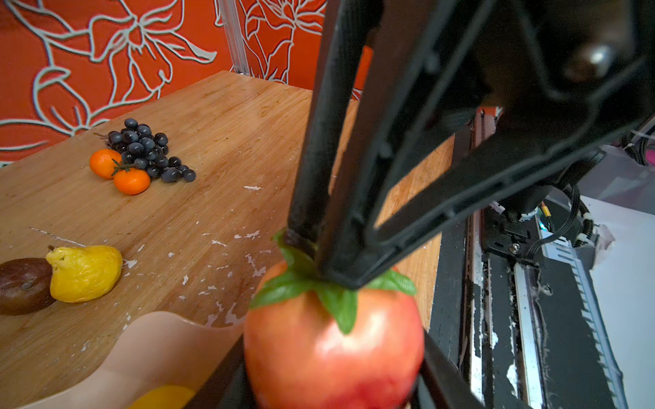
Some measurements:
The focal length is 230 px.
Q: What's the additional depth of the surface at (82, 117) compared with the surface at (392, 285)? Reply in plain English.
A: Approximately 399 mm.
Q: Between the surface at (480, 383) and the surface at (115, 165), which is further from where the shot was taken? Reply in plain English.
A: It's the surface at (115, 165).
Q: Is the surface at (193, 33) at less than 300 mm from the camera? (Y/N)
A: N
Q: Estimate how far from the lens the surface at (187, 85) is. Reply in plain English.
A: The surface at (187, 85) sits about 643 mm away.
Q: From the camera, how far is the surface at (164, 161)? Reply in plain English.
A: 365 mm or so.
